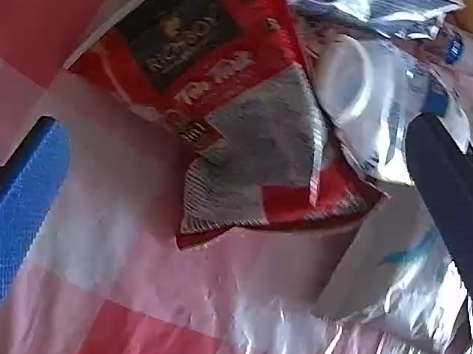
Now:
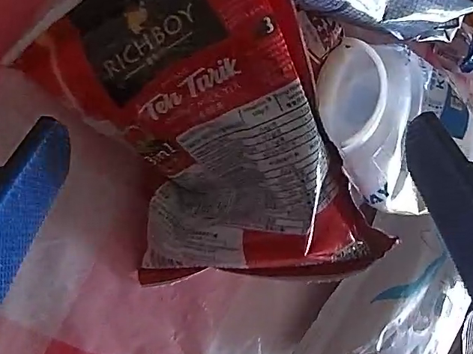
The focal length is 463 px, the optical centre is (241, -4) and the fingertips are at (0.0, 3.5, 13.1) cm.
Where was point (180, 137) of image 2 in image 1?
[208, 116]
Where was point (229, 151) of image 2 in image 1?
[247, 125]
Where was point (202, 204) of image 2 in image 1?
[228, 171]
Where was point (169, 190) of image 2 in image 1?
[200, 164]
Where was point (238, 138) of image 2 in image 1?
[254, 113]
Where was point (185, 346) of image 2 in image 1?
[217, 305]
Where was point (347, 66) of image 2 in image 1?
[340, 59]
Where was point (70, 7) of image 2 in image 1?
[117, 20]
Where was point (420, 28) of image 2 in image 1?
[402, 26]
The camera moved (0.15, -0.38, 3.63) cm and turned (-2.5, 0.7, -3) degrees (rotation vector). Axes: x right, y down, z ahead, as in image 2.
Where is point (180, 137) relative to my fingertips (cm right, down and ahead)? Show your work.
Match in image 1: (208, 116)
Lens distortion: small
Corrected for the turn = (208, 116) rotated by (2.5, -0.7, 3) degrees = (197, 93)
Shift in y = 93 - 137 = -44 px
Pixels from centre = 93 - (-4) = 97 px
Depth = (focal length × move down - pixels from centre × move ahead) / shift = (463 × (-0.38) - 97 × 3.63) / (-44) = (-175.94 - 352.11) / (-44) = -528.05 / (-44) = 12.0 cm
Right of the camera ≈ -1.7 cm
Down from the camera ≈ 3.8 cm
From the fingertips = (right, down, depth) - fingertips = (-1.7, 3.8, 12.0) - (0.0, 3.5, 13.1) = (-1.7, 0.3, -1.1) cm
If I closed now, would that point be between the fingertips? yes
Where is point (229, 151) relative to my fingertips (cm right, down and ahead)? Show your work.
Match in image 1: (247, 125)
Lens distortion: small
Corrected for the turn = (247, 125) rotated by (2.5, -0.7, 3) degrees = (235, 103)
Shift in y = 103 - 151 = -48 px
Pixels from centre = 103 - (-4) = 107 px
Depth = (focal length × move down - pixels from centre × move ahead) / shift = (463 × (-0.38) - 107 × 3.63) / (-48) = (-175.94 - 388.41) / (-48) = -564.35 / (-48) = 11.8 cm
Right of the camera = (x - centre x) × depth / focal length = (229 - 241) × 11.8 / 463 = -0.3 cm
Down from the camera = (y - centre y) × depth / focal length = (151 - (-4)) × 11.8 / 463 = 4.0 cm
From the fingertips = (right, down, depth) - fingertips = (-0.3, 4.0, 11.8) - (0.0, 3.5, 13.1) = (-0.3, 0.5, -1.3) cm
If I closed now, would that point be between the fingertips? yes
